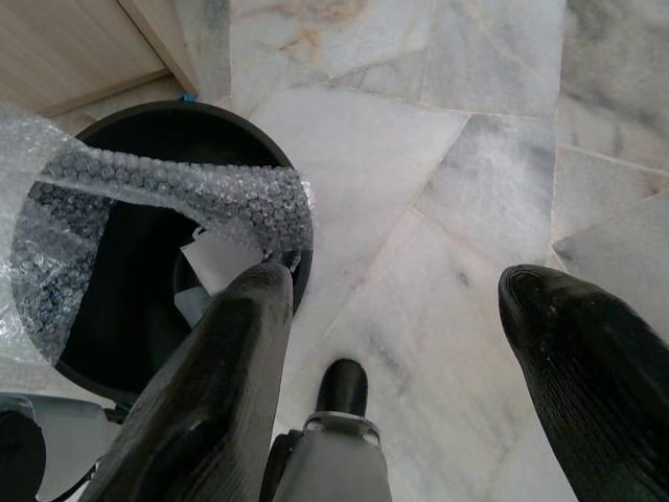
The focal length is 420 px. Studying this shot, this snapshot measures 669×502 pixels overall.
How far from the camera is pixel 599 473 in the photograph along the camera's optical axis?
2.56 inches

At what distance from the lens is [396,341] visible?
640mm

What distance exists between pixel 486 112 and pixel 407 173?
166 millimetres

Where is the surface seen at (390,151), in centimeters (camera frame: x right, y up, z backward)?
(9.0, 16.3, -69.2)

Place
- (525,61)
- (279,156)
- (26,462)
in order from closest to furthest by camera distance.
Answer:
(26,462)
(279,156)
(525,61)

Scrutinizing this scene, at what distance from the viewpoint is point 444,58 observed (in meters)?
0.711

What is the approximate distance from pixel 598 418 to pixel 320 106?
70.8cm

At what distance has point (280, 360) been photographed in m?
0.090

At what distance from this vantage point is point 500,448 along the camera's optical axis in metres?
0.606

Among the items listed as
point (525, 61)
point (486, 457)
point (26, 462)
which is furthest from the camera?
point (525, 61)

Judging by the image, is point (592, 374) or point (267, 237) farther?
point (267, 237)

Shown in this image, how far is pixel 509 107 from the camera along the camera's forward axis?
2.264ft

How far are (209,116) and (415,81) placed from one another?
0.412 metres

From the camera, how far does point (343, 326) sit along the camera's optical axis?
2.127ft

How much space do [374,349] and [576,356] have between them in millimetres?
587

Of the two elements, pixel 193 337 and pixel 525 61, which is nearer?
pixel 193 337

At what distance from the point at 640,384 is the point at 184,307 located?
25.27 inches

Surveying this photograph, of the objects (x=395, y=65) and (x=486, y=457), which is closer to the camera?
(x=486, y=457)

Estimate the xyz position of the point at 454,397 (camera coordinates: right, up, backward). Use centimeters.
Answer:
(17.4, -21.4, -62.1)

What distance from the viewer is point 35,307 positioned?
14.96 inches

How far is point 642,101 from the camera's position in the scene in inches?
26.70

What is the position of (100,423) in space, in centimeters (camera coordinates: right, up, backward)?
(-20.2, -14.8, -36.6)

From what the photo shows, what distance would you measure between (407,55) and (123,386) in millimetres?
643
